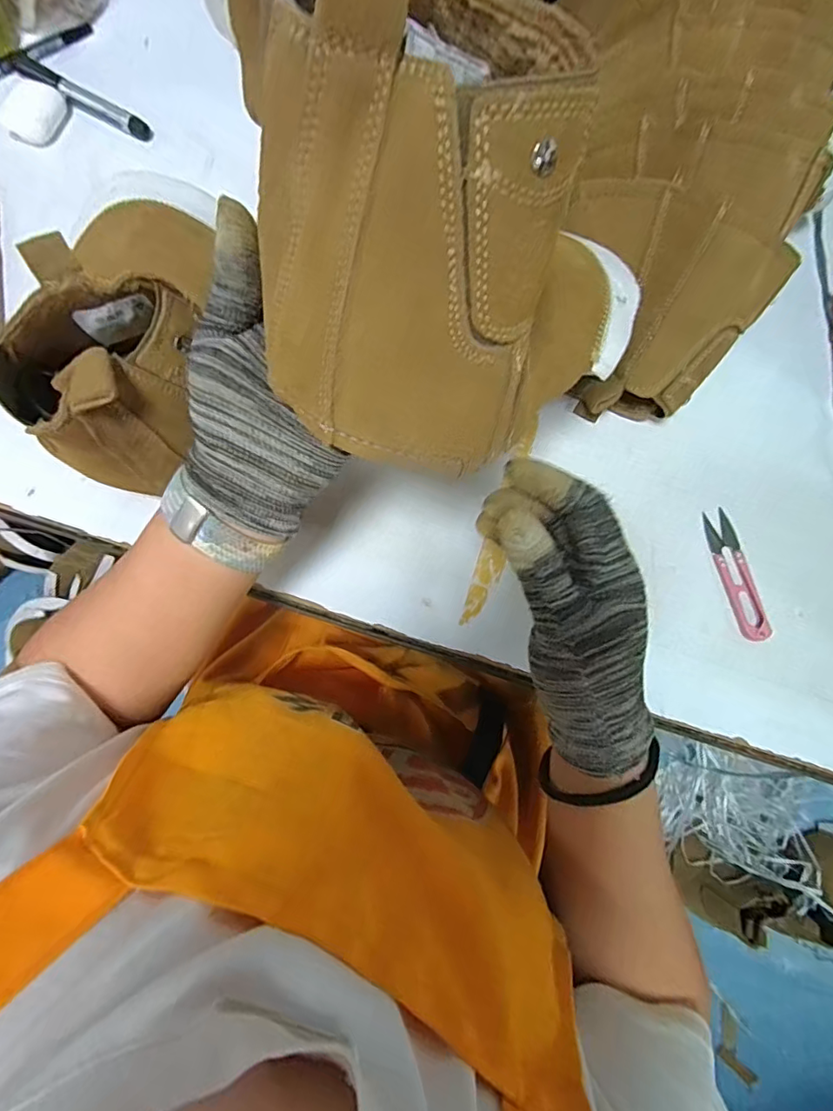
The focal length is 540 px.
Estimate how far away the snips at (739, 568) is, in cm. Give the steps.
Opposite edges: (708, 515), (757, 642)
Real size across the view ~ 10.4 cm
Apparent size = sqrt((757 - 708)**2 + (642 - 515)**2) = 136 px
Distance = focal length * real size / apparent size = 540 * 10.4 / 136 = 41.3 cm
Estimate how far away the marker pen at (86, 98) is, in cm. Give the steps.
Opposite edges: (8, 58), (152, 138)
Real size across the view ~ 14.4 cm
Apparent size = sqrt((152 - 8)**2 + (138 - 58)**2) = 165 px
Distance = focal length * real size / apparent size = 540 * 14.4 / 165 = 47.1 cm
